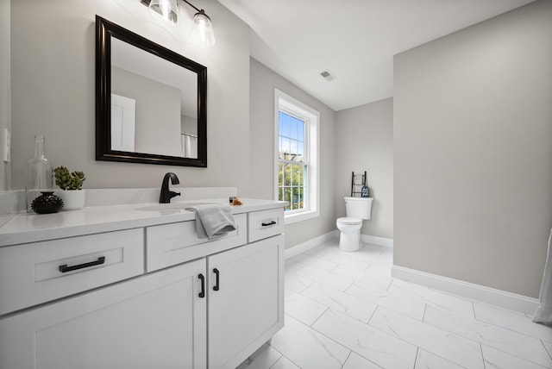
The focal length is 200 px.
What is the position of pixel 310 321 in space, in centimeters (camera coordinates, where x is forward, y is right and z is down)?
(157, 27, 107)

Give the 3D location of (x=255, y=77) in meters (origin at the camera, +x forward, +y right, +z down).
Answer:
(2.37, -0.24, -1.26)

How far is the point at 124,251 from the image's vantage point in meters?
0.70

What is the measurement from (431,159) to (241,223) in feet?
6.90

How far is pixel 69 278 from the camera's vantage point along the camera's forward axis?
599 mm

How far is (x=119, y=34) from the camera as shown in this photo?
44.9 inches

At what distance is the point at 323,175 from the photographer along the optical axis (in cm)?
363

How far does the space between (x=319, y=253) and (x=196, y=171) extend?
2.28 m

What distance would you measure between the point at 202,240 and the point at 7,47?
1166 millimetres

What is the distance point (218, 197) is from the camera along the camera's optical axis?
1.60 meters

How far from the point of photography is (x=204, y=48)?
1.56 metres

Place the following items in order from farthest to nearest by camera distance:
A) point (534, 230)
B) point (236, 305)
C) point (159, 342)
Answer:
1. point (534, 230)
2. point (236, 305)
3. point (159, 342)

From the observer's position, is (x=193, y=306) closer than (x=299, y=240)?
Yes

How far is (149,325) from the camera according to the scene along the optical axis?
77 cm

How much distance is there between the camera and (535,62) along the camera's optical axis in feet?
5.37

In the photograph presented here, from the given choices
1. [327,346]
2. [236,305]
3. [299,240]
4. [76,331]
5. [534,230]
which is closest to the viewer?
[76,331]

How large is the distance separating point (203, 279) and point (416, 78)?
2741 millimetres

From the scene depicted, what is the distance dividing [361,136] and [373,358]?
3.28 metres

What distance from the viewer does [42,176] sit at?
0.91m

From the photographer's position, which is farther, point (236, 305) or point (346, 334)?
point (346, 334)

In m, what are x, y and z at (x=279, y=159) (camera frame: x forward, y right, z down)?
(3.01, 0.06, -0.38)

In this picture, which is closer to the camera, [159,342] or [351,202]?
[159,342]

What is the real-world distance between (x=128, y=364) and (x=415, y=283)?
2.52 metres
